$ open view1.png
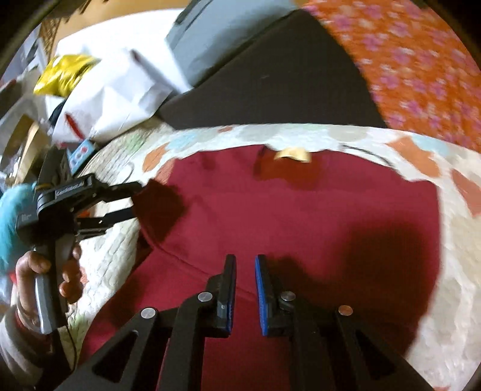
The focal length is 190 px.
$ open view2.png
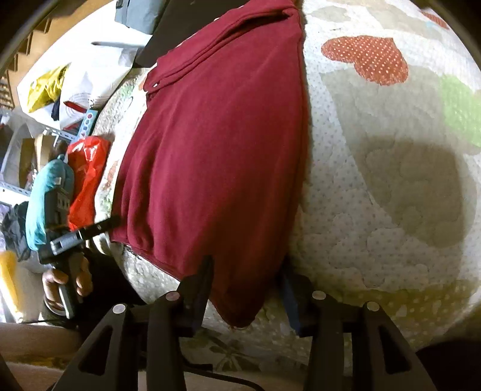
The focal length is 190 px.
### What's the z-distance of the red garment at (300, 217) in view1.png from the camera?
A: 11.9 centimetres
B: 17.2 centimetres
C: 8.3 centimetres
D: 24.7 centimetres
B

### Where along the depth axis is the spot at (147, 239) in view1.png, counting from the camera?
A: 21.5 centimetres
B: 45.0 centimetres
A

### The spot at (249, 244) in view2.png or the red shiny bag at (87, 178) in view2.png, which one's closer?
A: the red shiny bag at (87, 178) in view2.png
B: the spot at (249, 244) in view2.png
B

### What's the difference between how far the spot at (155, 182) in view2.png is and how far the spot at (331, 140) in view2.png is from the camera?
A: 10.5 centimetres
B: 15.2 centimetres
A

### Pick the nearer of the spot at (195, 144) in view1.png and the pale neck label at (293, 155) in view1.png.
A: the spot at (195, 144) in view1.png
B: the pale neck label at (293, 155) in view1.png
B

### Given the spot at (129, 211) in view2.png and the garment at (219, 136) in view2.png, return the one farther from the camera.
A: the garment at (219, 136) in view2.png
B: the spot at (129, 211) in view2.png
B

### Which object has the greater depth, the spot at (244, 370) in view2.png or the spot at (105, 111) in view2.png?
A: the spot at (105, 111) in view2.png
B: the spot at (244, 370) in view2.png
A

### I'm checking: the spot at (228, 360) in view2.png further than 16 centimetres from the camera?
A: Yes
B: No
A

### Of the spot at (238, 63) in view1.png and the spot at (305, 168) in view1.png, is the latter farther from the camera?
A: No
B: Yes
A

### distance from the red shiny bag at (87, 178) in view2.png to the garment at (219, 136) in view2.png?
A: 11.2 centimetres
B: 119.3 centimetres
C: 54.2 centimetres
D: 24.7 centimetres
C

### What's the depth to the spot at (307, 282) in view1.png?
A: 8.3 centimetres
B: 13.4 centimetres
B

